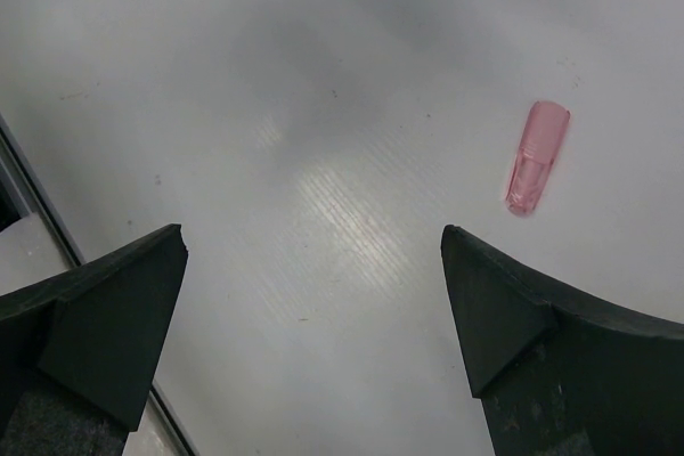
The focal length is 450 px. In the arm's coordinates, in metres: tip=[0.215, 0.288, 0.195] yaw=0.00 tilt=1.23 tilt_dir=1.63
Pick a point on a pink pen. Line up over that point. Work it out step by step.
Pink pen: at (548, 120)
Spot straight below the gripper: (361, 294)
Gap right in the image ≈ 0.138 m
Gap up in the image ≈ 0.120 m
Image right, in the arm's axes = (cos(yaw), sin(yaw)) = (cos(0.00), sin(0.00)) = (1.000, 0.000)
Image up, in the arm's axes = (-sin(yaw), cos(yaw)) = (0.000, 1.000)
Move = gap right × image right + gap up × image up = 0.138 × (1.000, 0.000) + 0.120 × (0.000, 1.000) = (0.138, 0.120) m
New position = tip + move = (0.215, 0.288) + (0.138, 0.120) = (0.353, 0.408) m
Length of the move = √(0.138² + 0.120²) = 0.183 m
Lined up before the move (within 0.02 m)? 0.183 ≥ 0.02, so no
